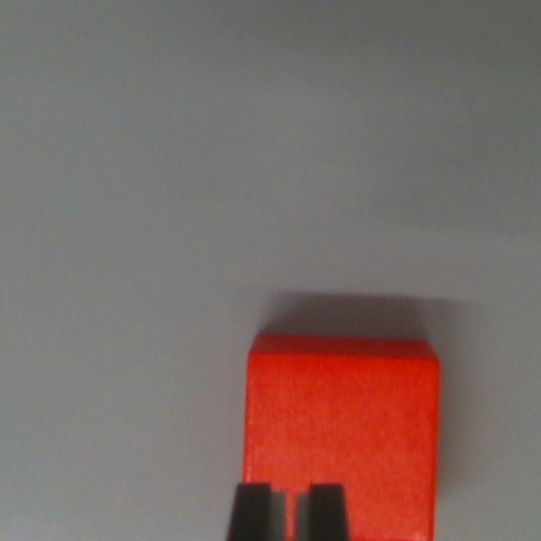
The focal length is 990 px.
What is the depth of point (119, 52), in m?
0.243
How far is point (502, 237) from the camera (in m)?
0.243
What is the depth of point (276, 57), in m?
0.243
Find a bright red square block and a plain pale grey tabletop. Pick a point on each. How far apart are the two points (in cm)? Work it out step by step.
Bright red square block: pixel (343, 431), depth ≈ 22.5 cm
Plain pale grey tabletop: pixel (10, 186), depth ≈ 24.5 cm
Offset in the image plane ≈ 9.8 cm
Depth offset = 24.5 − 22.5 = 2.0 cm
Distance = √(offset in the image plane² + depth offset²) = √(9.8² + 2.0²) = 10.0 cm
